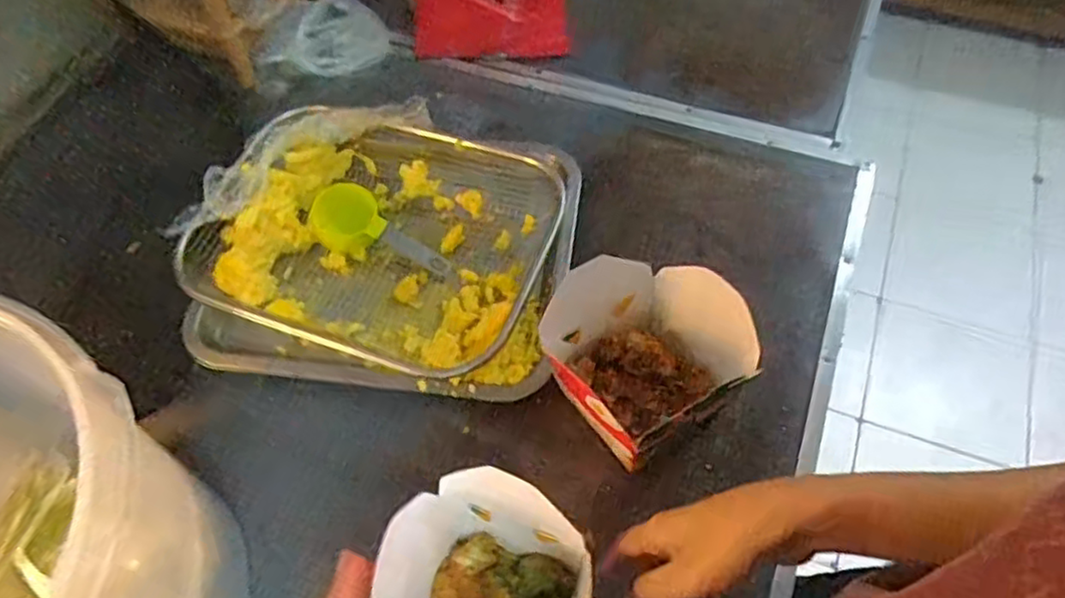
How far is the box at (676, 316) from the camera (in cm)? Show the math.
Endpoints: (568, 399), (722, 276)
Actual size: about 14.2 cm
Apparent size = sqrt((722 - 568)^2 + (399 - 276)^2) = 197 px
Focal length: about 690 px
Distance = focal length * actual size / apparent size = 690 * 14.2 / 197 = 49.7 cm
